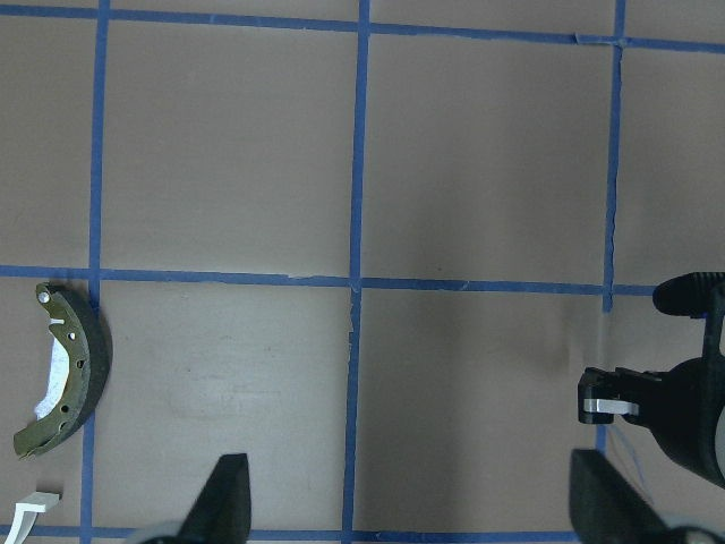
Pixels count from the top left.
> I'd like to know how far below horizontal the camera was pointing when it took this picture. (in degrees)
Approximately 88 degrees
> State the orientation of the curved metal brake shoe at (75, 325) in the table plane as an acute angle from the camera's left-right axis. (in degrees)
Approximately 81 degrees
